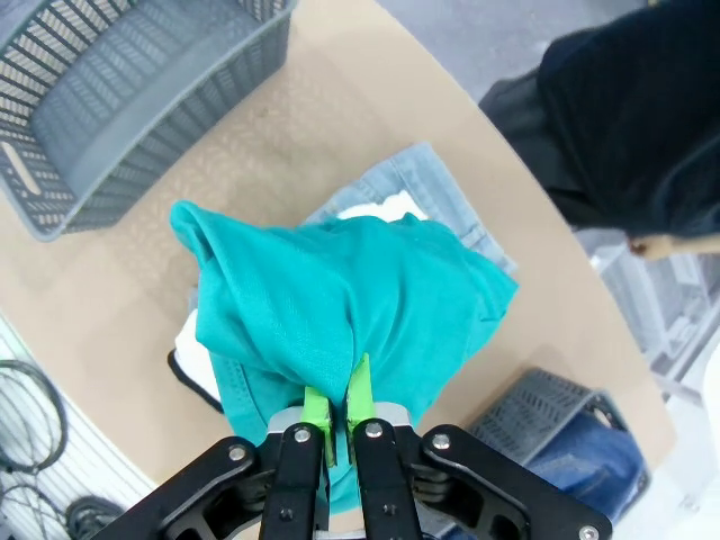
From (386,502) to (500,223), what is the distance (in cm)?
42.0

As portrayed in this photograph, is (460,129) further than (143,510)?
Yes

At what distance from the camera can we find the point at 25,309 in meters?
0.386

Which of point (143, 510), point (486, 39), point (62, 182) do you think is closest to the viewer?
point (143, 510)

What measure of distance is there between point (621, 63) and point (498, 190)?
239mm

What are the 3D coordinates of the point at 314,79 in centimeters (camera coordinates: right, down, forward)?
(-4.9, -21.7, 40.9)

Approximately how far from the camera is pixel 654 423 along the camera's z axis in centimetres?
52.4

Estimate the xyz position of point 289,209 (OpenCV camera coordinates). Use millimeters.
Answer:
(-73, -72, 420)

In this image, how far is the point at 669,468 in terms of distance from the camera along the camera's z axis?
1.272 meters

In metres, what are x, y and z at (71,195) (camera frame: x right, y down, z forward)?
(-0.321, -0.094, 0.372)

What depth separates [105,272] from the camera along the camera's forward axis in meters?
0.399

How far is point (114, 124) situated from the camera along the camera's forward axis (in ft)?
1.245

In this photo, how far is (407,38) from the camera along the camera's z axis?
0.415 m

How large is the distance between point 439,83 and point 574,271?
0.929ft

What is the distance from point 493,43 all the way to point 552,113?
1.057 m

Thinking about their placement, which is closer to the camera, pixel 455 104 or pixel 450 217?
pixel 450 217

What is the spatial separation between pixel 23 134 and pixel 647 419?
0.959 m

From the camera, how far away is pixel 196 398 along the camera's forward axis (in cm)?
42.7

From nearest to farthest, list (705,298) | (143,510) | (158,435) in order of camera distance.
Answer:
(143,510), (158,435), (705,298)

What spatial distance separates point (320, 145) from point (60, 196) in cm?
28.8

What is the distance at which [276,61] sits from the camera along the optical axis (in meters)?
0.372

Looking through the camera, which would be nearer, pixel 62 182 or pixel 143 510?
pixel 143 510

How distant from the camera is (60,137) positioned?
1.212 feet
